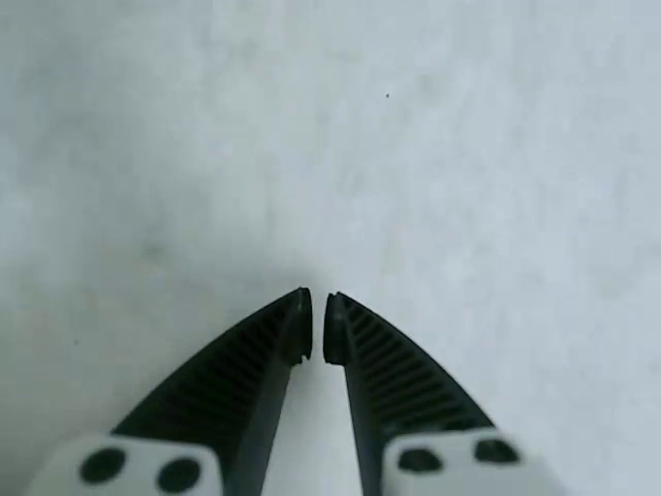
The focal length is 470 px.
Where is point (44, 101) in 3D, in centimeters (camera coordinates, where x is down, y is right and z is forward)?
(-4.2, -8.3, 14.1)

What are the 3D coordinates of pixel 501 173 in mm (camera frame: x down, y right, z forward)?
(-20, 52, 139)

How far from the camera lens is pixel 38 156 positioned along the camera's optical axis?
0.139m

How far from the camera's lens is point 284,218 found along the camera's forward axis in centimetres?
13.8

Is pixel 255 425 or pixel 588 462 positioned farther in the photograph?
pixel 588 462

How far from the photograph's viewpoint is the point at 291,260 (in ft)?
0.450

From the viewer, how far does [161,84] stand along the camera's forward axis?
14.1 cm

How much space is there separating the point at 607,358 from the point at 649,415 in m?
0.021

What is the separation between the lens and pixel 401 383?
96 millimetres

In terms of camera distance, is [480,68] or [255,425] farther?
[480,68]

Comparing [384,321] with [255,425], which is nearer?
[255,425]

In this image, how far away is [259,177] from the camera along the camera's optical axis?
0.139 m

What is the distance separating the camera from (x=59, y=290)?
0.136 metres

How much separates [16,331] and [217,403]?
0.082 m

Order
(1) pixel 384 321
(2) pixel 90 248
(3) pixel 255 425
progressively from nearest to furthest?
(3) pixel 255 425 < (1) pixel 384 321 < (2) pixel 90 248

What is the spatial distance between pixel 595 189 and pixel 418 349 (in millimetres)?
78

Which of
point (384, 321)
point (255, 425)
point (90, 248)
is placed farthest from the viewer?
point (90, 248)

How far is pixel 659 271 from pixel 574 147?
0.044 metres

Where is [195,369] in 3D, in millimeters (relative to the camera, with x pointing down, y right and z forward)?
(27, -27, 99)

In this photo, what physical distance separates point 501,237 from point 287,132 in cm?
7.0

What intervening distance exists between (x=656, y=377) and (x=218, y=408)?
12.5cm

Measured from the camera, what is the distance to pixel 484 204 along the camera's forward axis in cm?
13.8

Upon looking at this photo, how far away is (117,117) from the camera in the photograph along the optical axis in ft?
0.460
